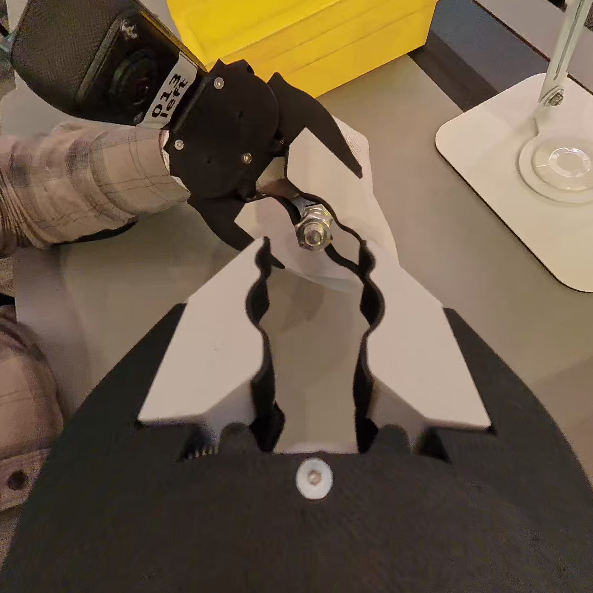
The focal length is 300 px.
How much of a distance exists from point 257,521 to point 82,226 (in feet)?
1.19

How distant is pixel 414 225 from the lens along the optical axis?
0.30 metres

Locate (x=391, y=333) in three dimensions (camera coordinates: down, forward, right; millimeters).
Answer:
(10, 83, 27)

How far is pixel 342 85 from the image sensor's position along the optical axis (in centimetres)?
36.6

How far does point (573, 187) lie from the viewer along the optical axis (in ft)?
0.86

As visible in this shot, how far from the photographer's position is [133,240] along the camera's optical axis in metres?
0.37

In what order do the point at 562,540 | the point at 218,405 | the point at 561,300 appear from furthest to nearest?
the point at 561,300, the point at 218,405, the point at 562,540

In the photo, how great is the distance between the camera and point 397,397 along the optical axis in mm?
67

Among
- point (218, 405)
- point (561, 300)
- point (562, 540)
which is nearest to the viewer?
point (562, 540)

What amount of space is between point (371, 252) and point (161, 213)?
33.3 cm

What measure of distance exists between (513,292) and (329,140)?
22.7 cm

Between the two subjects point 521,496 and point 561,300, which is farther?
point 561,300

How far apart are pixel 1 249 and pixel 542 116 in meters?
0.60

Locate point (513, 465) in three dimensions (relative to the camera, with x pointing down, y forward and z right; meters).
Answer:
(0.031, 0.056, 0.040)

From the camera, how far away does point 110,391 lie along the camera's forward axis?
0.235 feet

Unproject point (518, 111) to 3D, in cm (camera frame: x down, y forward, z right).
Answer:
(-20.4, 30.0, 24.5)

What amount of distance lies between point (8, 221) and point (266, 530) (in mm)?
409

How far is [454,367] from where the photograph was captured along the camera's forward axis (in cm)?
7.3

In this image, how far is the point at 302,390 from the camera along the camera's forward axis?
0.28 m

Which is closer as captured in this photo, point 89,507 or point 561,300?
point 89,507

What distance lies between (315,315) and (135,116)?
0.706 feet

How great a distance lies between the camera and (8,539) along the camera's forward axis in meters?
0.23
